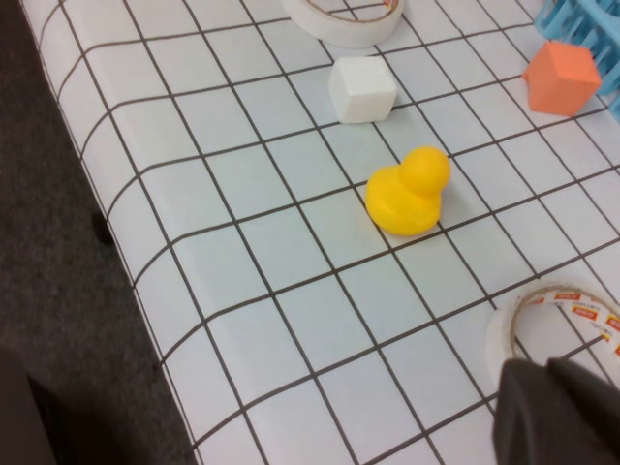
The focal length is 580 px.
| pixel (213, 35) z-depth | 0.42 meters |
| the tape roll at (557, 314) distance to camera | 0.35 meters |
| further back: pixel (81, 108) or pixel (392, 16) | pixel (392, 16) |
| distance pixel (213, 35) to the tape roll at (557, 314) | 0.30 meters |
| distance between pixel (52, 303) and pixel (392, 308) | 0.76 meters |
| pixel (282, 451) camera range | 0.29 meters |
